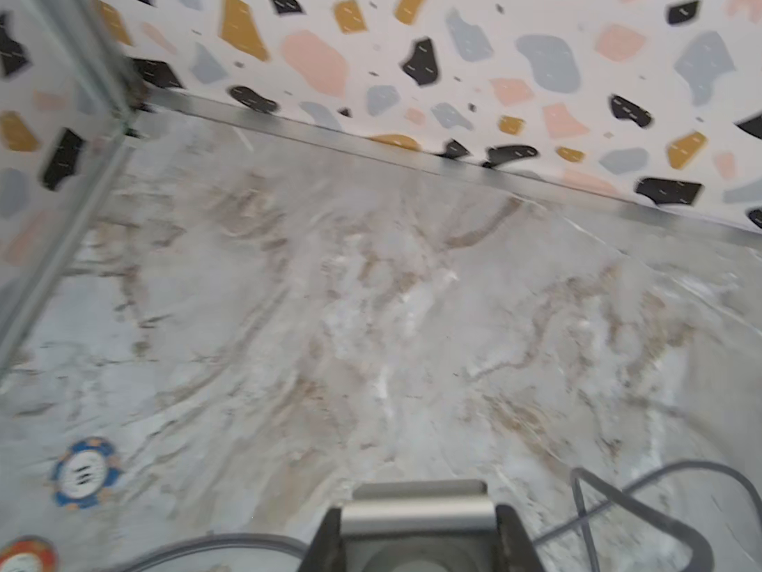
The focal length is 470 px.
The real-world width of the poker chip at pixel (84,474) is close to 43 millimeters.
